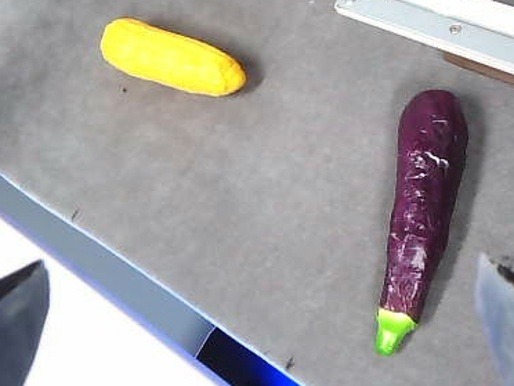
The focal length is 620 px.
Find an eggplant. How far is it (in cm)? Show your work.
Pixel: (431, 147)
Endpoints: (410, 331), (438, 90)
Size in the image = sqrt((438 - 410)^2 + (331 - 90)^2) = 243 px
Actual size ≈ 15.1 cm
Depth = focal length * actual size / size in the image = 620 * 15.1 / 243 = 38.5 cm
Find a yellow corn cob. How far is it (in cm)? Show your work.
Pixel: (148, 53)
Endpoints: (165, 84), (181, 36)
Size in the image = sqrt((181 - 165)^2 + (84 - 36)^2) = 51 px
Actual size ≈ 4.0 cm
Depth = focal length * actual size / size in the image = 620 * 4.0 / 51 = 48.6 cm
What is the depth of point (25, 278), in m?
0.116
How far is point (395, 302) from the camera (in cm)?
37.5
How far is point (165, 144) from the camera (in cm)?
50.3
